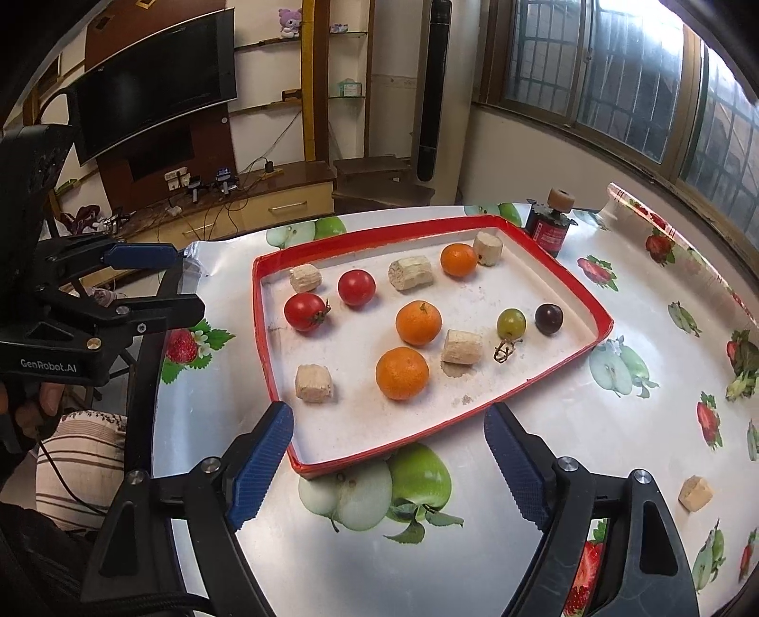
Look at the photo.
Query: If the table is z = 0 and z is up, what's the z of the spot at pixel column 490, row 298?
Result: It's 0.0cm up.
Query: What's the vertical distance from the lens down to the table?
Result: It's 18.4cm up.
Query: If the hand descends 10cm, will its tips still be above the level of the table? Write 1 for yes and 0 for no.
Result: 0
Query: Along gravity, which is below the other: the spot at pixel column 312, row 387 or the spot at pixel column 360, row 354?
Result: It's the spot at pixel column 360, row 354.
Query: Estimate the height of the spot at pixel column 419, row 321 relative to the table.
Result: It's 2.5cm up.
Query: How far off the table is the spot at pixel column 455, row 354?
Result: It's 1.6cm up.
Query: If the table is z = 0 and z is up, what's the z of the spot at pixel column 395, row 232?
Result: Its height is 1.9cm.
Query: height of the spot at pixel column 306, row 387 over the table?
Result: It's 2.1cm up.
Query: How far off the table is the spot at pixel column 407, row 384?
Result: It's 2.4cm up.
